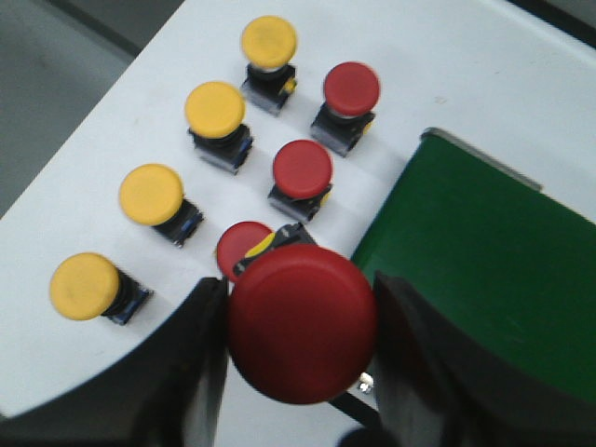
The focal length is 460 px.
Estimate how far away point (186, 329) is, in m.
0.085
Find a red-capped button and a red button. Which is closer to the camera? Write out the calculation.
Red-capped button: pixel (350, 88), depth ≈ 30.3 cm
Red button: pixel (303, 311), depth ≈ 10.9 cm
Depths: 10.9 < 30.3
Answer: red button
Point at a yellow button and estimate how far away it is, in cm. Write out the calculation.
Pixel: (152, 193)
Opposite edges: (129, 216), (174, 171)
Size in the image = √((174 - 129)² + (216 - 171)²) = 64 px
Physical size ≈ 3.8 cm
Depth = focal length · physical size / size in the image = 460 · 3.8 / 64 = 27.3 cm
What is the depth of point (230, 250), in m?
0.273
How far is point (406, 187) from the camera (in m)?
0.294
